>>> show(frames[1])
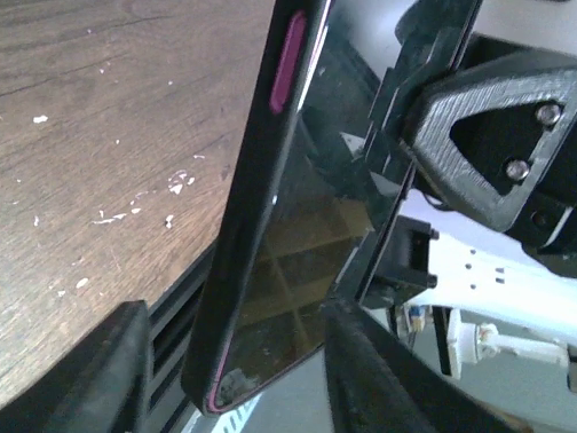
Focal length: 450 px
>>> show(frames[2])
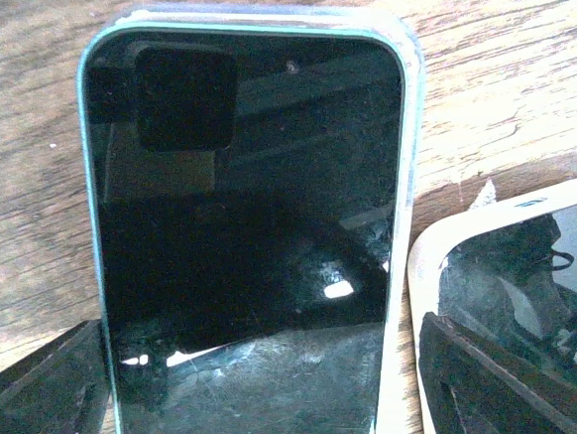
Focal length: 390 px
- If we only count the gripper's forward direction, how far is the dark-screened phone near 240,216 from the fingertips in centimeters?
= 0.5
